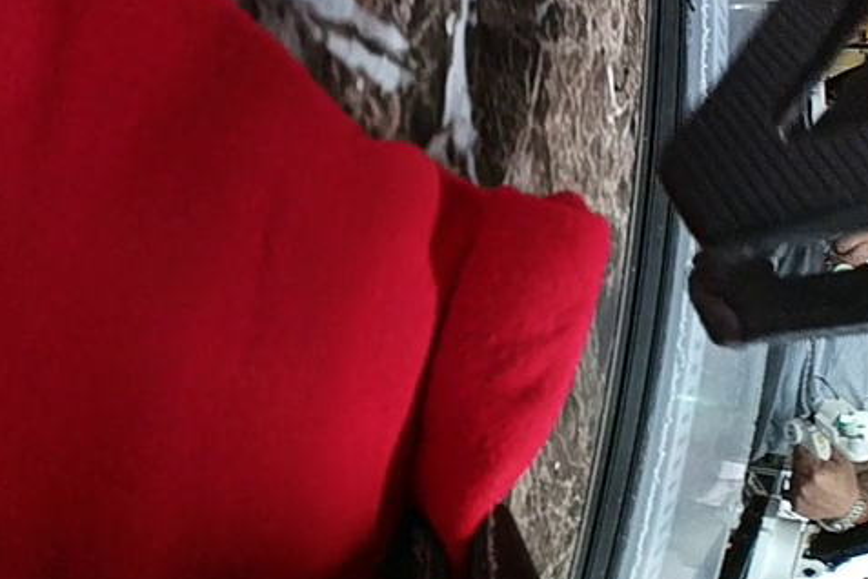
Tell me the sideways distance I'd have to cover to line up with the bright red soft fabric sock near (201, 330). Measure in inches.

It comes to 1.0 in to the left.

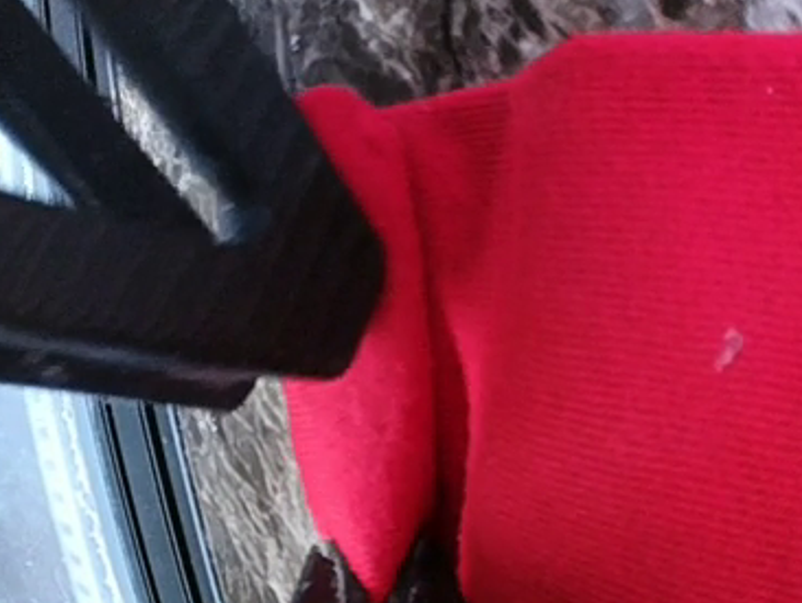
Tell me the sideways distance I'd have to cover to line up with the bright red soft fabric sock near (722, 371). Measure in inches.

It comes to 1.0 in to the right.

